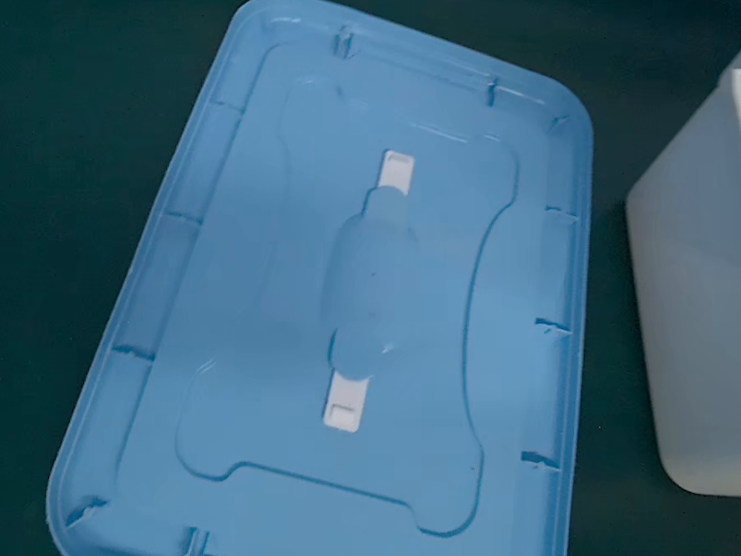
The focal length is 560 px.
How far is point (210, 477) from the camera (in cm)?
26.7
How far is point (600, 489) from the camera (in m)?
0.30
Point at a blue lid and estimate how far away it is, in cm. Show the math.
Position in the image: (314, 471)
Edges: (130, 269), (578, 385)
Apparent size = √((578 − 130)² + (385 − 269)²) = 463 px
True size ≈ 24.9 cm
Distance = focal length × true size ÷ apparent size = 560 × 24.9 ÷ 463 = 30.1 cm
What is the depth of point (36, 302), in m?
0.28
